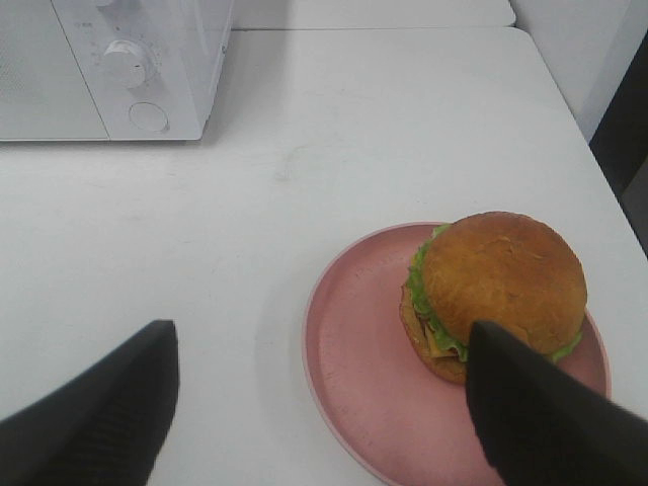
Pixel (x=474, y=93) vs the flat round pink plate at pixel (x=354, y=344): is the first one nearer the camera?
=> no
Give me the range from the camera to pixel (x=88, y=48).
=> 17.4 inches
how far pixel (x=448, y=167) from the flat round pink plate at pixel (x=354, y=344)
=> 8.8 inches
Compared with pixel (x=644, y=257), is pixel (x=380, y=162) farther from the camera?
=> yes
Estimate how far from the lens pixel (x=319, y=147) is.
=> 21.1 inches
